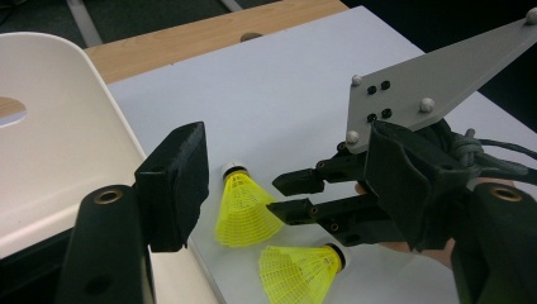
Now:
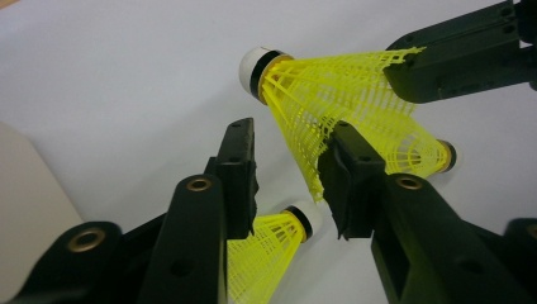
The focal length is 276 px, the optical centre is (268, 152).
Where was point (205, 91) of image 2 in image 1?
[259, 153]
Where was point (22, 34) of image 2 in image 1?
[129, 99]
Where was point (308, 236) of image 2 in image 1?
[342, 267]
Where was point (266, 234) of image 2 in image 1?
[315, 258]
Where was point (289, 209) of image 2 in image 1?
[328, 245]
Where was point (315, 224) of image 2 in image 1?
[348, 259]
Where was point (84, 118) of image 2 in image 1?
hidden
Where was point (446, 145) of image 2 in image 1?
hidden
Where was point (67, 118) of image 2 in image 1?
hidden
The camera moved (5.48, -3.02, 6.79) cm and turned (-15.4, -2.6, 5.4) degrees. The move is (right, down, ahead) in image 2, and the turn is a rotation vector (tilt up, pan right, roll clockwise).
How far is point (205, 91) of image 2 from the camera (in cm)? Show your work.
In image 1: (259, 153)
Lens distortion: small
Corrected for the turn = (259, 153) rotated by (15.4, 2.6, -5.4) degrees = (268, 77)
Shift in x = 268 − 205 = 63 px
Pixels from centre = 268 − 268 = 0 px
Depth = (focal length × move right − pixels from centre × move ahead) ÷ shift = (276 × 5.48 − 0 × 6.79) ÷ 63 = (1512.48 − 0) ÷ 63 = 1512.48 ÷ 63 = 24.0 cm
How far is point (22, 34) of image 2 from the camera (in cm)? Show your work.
In image 1: (129, 99)
Lens distortion: small
Corrected for the turn = (129, 99) rotated by (15.4, 2.6, -5.4) degrees = (125, 32)
Shift in x = 125 − 22 = 103 px
Pixels from centre = 125 − 268 = -143 px
Depth = (focal length × move right − pixels from centre × move ahead) ÷ shift = (276 × 5.48 − (-143) × 6.79) ÷ 103 = (1512.48 − (-970.97)) ÷ 103 = 2483.45 ÷ 103 = 24.1 cm
